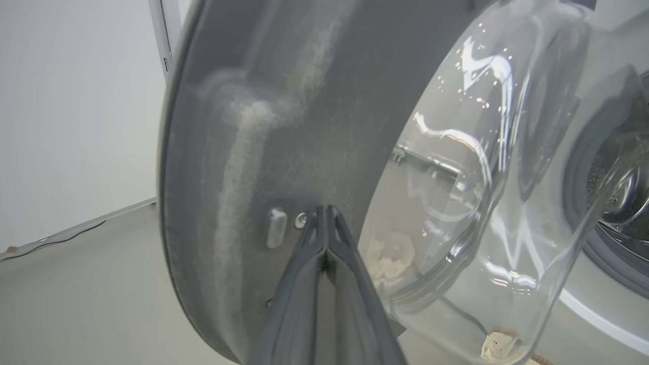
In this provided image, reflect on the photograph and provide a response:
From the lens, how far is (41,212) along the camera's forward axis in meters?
0.527

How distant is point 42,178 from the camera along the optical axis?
0.507 m

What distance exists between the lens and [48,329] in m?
0.452

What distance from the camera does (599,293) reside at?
0.347m

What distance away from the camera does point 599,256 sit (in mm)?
335

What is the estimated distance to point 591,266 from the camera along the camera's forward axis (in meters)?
0.348

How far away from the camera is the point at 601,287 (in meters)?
0.344

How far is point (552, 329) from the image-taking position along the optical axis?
1.291 feet
